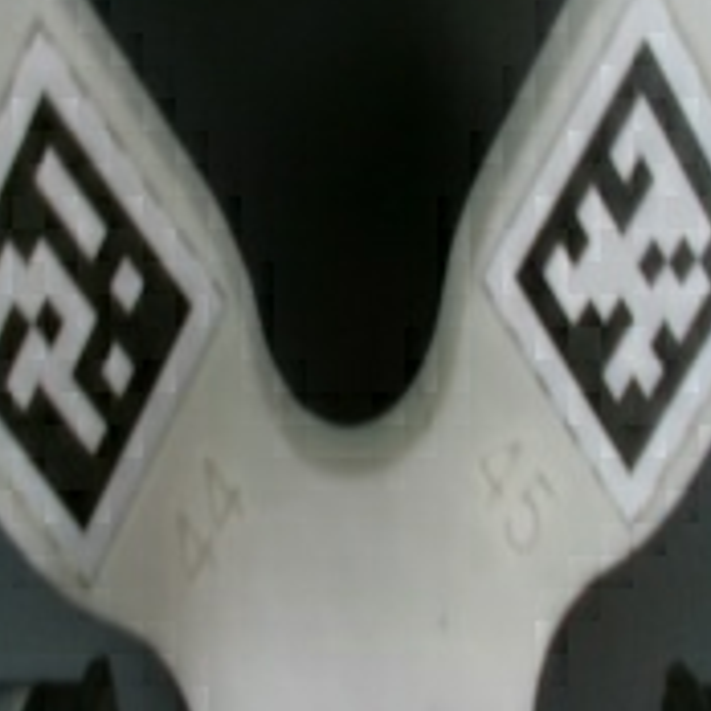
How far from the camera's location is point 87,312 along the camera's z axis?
73mm

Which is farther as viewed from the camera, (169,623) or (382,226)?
(382,226)

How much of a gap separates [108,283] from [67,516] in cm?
1.6

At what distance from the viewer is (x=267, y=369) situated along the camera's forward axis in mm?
80

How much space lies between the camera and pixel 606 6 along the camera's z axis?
0.07 metres

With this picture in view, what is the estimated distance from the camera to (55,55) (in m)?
0.07

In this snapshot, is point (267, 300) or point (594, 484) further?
point (267, 300)

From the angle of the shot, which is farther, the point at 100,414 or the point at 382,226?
the point at 382,226

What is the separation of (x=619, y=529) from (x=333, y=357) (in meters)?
0.05

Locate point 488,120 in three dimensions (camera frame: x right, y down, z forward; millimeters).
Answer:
(22, -22, 106)

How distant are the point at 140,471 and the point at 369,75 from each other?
0.05 m

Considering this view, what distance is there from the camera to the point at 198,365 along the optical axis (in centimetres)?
7.4

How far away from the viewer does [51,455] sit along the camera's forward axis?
0.243 ft

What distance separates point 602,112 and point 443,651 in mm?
39

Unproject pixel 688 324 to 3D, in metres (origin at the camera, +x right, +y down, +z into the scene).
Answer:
(0.038, -0.002, 0.075)

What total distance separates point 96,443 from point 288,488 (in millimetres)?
22

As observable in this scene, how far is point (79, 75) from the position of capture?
7.0 cm

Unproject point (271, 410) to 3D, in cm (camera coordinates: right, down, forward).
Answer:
(-1.0, 0.4, 7.6)

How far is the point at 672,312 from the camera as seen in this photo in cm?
7.5

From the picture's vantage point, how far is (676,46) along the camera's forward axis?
0.234 ft
